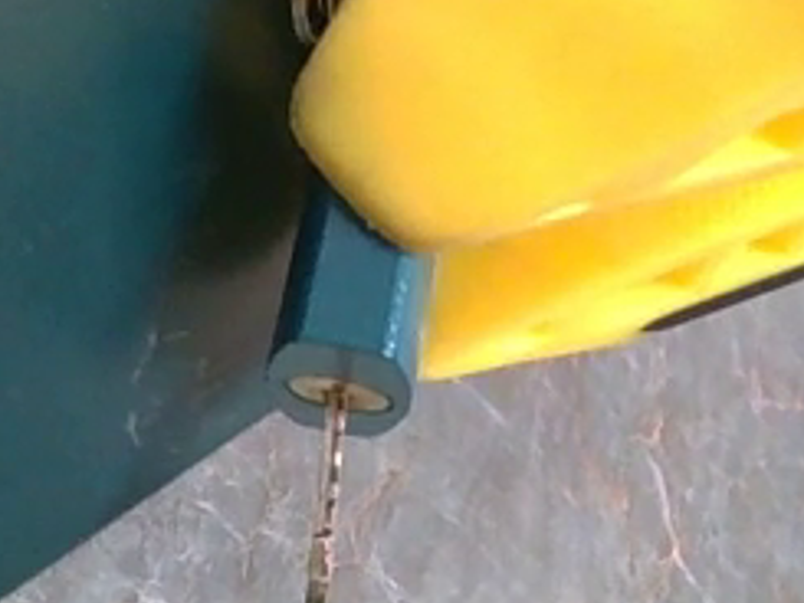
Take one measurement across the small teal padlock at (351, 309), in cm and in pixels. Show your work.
Real span ≈ 1.0 cm
Opposite edges: (282, 294), (420, 325)
Apparent span = √((420 - 282)² + (325 - 294)²) = 141 px
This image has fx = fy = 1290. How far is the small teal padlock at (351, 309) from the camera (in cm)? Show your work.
Depth = focal length × real span / apparent span = 1290 × 1.0 / 141 = 9.1 cm
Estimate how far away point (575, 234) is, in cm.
10.4
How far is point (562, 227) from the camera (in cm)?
10.4
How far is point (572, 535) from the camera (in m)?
0.332
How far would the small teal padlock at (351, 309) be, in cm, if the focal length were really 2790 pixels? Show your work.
Depth = focal length × real span / apparent span = 2790 × 1.0 / 141 = 19.8 cm
